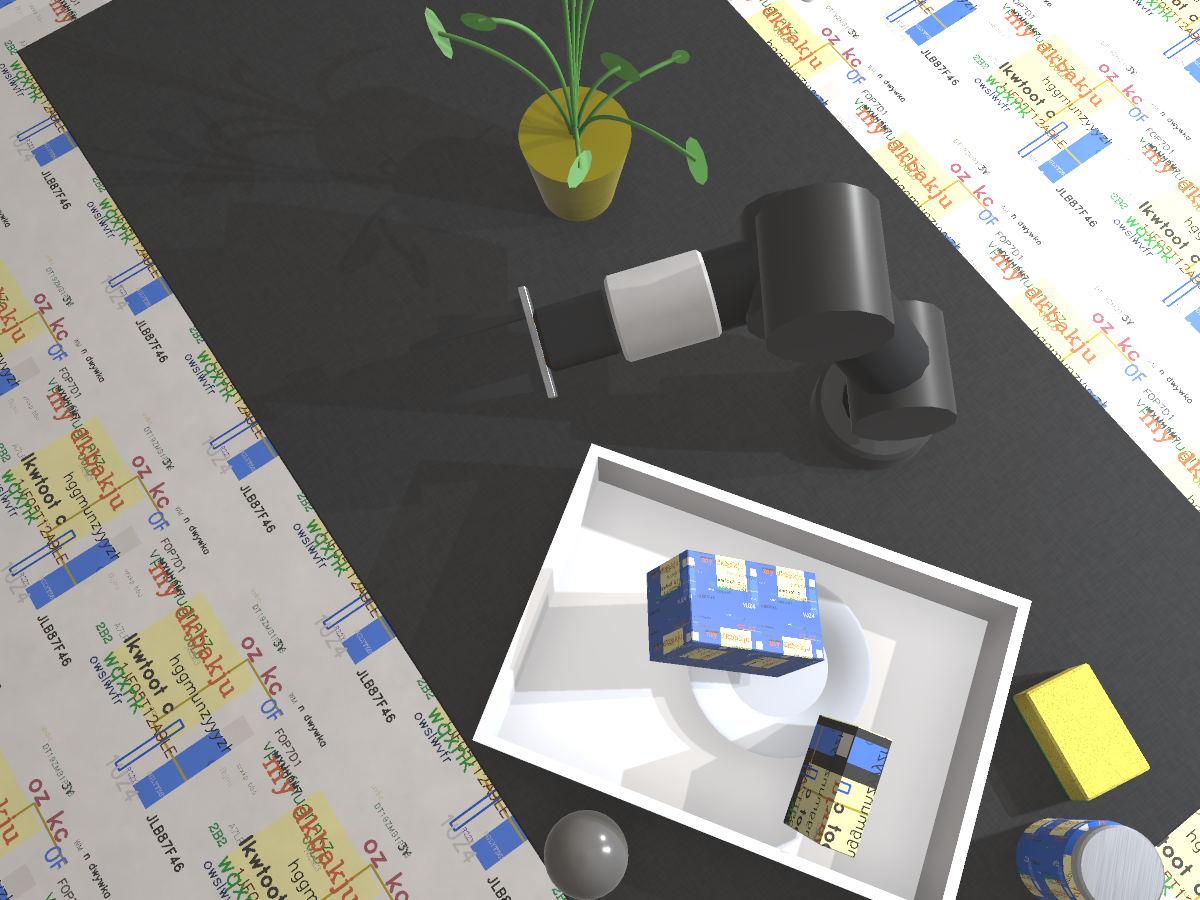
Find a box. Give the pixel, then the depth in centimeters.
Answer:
(837,784), 79.8 centimeters

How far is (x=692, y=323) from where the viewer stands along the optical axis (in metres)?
0.826

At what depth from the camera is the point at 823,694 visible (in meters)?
0.901

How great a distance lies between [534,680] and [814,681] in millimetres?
239

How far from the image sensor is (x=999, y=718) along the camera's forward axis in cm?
82.8

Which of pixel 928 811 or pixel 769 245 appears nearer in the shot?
pixel 769 245

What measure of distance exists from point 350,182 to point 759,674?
62.5cm

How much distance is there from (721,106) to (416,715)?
3.108ft

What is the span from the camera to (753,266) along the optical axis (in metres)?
0.817

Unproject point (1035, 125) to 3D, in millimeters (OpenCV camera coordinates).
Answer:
(755, -563, 1842)

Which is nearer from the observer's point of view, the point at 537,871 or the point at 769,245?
the point at 769,245

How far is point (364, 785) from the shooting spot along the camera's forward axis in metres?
1.510

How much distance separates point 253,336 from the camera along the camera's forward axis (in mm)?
1017

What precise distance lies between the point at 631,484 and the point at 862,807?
1.065 ft

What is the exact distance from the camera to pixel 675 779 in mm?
885

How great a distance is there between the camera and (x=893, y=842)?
2.849 feet

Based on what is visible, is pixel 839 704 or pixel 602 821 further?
pixel 839 704

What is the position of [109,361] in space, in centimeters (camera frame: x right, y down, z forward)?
(-79.3, -14.3, 171.8)
